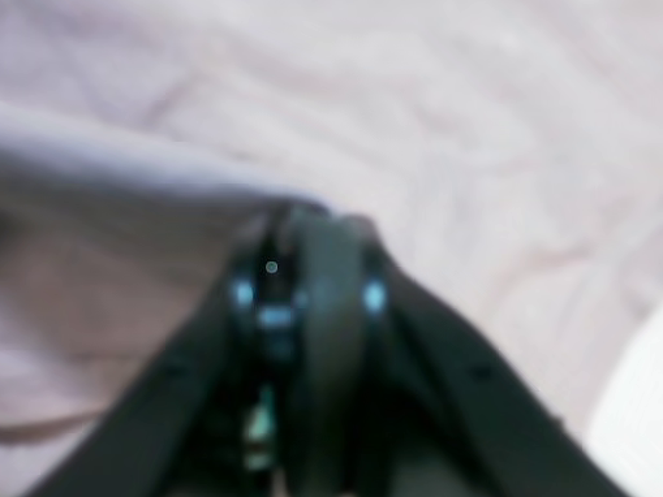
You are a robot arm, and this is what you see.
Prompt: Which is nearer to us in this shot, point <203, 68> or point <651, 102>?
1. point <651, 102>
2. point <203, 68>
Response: 2.

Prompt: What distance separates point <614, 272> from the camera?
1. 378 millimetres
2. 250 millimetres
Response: 2.

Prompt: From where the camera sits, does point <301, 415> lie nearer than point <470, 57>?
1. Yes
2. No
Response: 1.

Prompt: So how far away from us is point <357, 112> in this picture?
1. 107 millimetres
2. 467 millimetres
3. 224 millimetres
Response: 3.

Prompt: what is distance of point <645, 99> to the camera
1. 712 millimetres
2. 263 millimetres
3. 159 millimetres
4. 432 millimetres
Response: 2.

